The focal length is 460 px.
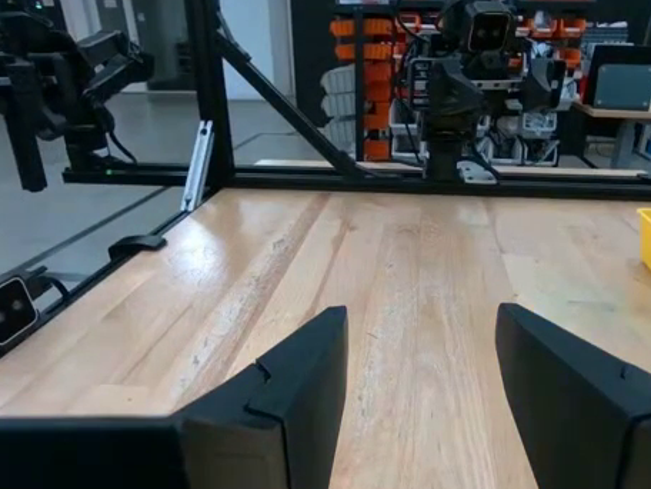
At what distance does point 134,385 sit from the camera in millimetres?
355

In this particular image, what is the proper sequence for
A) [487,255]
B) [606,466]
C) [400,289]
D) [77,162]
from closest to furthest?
[606,466], [400,289], [487,255], [77,162]

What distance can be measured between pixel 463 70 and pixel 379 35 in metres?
2.11

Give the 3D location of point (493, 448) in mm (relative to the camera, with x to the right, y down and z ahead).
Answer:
(106, 129, 282)

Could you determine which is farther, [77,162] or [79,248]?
[79,248]

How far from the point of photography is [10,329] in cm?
40.0

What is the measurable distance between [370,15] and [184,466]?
2.67 metres

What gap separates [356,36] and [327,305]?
234.0cm

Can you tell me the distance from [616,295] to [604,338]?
83mm

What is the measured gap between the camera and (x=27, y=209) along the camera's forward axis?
10.486 ft

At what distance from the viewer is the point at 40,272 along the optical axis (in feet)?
1.49

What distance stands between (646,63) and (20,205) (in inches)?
145.85

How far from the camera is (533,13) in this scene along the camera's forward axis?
1911mm

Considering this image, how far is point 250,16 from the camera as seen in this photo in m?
4.66

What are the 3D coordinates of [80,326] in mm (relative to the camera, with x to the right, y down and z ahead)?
(-212, 72, 430)

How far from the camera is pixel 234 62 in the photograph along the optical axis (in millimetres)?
701

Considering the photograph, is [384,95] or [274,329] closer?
[274,329]

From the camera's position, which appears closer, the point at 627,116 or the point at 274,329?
the point at 274,329

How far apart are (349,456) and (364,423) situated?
2.8 cm

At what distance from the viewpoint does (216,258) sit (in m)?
0.55

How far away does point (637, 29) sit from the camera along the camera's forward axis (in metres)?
3.62

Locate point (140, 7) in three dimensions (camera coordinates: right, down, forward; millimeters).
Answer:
(-1959, -2529, 5166)

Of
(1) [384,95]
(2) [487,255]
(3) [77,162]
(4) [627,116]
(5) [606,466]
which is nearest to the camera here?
(5) [606,466]
